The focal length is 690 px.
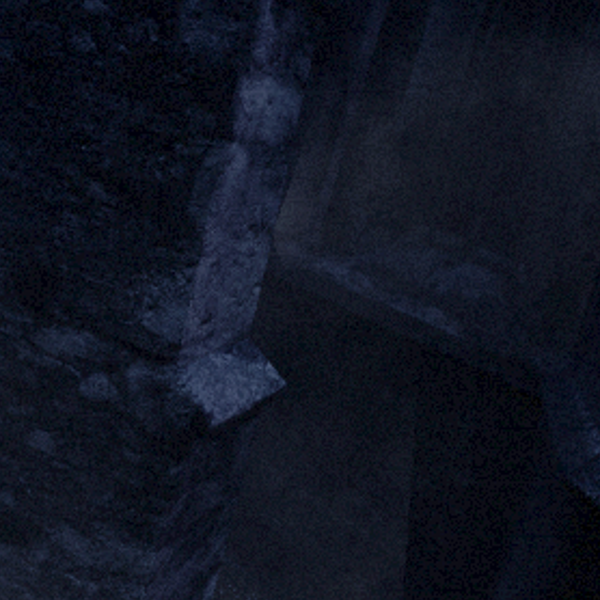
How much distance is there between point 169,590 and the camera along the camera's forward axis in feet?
10.7

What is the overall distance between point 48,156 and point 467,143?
2829 millimetres

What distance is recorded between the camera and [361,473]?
441 cm

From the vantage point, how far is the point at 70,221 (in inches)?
116

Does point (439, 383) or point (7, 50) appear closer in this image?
point (7, 50)

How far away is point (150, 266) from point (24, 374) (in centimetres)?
72

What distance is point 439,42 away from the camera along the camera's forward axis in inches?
179

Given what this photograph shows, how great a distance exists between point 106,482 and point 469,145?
3062mm

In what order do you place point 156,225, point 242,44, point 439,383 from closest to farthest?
1. point 242,44
2. point 156,225
3. point 439,383

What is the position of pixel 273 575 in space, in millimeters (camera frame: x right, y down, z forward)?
(-104, 1723, 4921)

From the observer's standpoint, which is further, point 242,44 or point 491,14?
point 491,14

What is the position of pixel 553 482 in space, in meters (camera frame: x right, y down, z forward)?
(1.16, 0.82, 3.12)

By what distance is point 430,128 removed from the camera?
15.5 ft

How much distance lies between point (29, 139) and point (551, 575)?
2.69m

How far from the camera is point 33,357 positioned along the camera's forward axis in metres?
3.12

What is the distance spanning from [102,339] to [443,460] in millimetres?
2054

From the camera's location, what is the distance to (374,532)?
4396mm

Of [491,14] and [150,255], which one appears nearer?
[150,255]

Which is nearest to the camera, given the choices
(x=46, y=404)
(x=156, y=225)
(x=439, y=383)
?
(x=156, y=225)

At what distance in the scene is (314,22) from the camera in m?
3.01

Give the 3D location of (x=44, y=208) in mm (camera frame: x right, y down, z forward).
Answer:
(-976, -391, 2982)

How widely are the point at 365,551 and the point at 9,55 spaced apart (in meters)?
3.30

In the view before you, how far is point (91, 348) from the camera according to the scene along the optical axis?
301 cm
